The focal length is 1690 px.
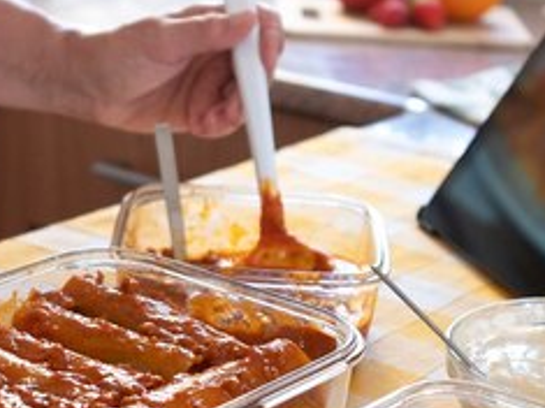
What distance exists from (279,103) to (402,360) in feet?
2.87

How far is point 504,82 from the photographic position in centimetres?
197

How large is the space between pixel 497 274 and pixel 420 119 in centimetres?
53

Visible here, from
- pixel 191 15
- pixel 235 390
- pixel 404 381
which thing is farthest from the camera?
pixel 191 15

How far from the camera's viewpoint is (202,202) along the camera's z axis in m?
1.32

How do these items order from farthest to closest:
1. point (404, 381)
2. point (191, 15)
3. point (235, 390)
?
point (191, 15)
point (404, 381)
point (235, 390)

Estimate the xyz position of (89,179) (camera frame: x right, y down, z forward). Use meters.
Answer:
(-0.24, -0.03, 2.16)

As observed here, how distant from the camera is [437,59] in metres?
2.19

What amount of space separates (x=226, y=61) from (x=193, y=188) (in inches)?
5.1

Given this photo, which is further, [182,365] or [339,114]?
[339,114]

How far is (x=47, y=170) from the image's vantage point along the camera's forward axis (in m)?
2.19

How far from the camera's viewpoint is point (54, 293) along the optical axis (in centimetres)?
103

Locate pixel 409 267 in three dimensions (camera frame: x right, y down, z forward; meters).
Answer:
(0.11, 0.05, 1.39)

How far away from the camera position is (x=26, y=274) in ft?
3.54

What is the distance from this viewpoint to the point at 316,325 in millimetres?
1010

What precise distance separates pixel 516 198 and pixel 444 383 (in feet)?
1.52

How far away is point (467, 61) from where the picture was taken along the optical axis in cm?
219

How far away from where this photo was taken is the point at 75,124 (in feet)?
7.05

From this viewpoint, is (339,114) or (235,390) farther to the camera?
(339,114)

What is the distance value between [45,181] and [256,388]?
1.32m

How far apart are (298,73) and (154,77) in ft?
2.27

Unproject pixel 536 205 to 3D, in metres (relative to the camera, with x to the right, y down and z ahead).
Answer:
(0.21, 0.00, 1.38)

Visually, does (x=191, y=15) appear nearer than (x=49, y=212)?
Yes
